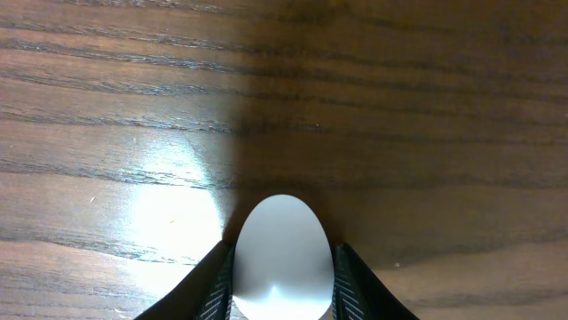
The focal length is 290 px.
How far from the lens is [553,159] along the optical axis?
8.5 cm

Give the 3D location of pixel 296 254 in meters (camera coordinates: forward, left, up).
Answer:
(0.089, -0.005, -0.029)

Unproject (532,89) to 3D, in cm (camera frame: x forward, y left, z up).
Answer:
(7.8, -6.8, 1.9)

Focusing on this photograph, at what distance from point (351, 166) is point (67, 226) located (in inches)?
3.75

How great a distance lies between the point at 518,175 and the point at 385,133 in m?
0.044

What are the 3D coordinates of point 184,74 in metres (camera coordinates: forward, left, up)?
(0.078, 0.026, 0.023)

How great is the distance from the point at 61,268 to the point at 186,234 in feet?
0.161

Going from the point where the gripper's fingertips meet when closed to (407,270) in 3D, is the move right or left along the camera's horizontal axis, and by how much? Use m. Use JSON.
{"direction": "right", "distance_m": 0.044}

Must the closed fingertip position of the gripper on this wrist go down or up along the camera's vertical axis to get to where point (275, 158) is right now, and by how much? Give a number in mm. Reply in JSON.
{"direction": "up", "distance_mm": 35}

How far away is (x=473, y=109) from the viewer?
0.262ft

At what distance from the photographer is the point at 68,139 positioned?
0.085m

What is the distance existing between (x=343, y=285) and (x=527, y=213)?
0.065m

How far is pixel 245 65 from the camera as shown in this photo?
7.7cm

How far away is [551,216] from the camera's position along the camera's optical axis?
3.59 inches

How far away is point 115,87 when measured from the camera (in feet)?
0.260

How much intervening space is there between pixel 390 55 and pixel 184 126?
60mm

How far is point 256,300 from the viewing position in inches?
3.62

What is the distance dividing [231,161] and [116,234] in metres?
0.048

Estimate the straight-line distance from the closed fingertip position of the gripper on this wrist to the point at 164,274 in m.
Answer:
0.042

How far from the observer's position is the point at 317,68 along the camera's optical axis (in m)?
0.077

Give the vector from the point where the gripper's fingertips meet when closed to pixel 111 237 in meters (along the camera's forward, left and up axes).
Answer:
(0.001, 0.057, 0.008)

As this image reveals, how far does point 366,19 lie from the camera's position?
0.238 feet
